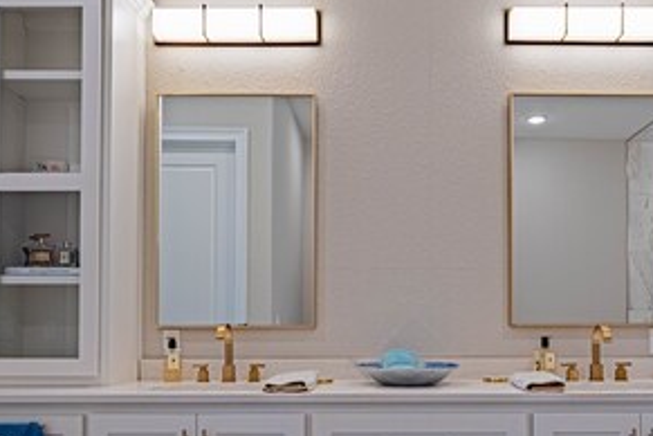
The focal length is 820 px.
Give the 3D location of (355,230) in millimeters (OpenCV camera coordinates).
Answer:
(115, 51, 3144)

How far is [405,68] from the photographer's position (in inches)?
126

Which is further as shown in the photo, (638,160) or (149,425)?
(638,160)

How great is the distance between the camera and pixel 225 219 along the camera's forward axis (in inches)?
124

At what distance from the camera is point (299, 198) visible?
3.16m

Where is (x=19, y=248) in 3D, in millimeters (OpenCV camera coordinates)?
(-1011, 109, 2817)

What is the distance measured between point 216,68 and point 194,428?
4.68ft

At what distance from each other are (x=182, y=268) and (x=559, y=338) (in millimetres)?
1451

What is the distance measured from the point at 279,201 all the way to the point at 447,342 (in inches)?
32.7

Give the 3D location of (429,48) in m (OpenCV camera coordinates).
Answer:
(0.40, -0.64, 3.22)

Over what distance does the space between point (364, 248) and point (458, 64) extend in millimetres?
787

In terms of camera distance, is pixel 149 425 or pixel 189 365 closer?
pixel 149 425

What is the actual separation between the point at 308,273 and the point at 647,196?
1314mm

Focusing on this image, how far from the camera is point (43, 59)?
2.90 metres

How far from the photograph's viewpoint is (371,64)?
10.6 feet

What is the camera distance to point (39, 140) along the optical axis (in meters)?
2.87

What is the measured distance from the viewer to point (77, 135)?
2862 mm

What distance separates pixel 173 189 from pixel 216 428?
3.43ft

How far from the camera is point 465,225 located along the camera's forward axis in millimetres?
3117

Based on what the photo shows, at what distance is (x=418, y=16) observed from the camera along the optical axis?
3.23 m

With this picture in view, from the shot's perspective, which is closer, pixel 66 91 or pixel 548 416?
pixel 548 416
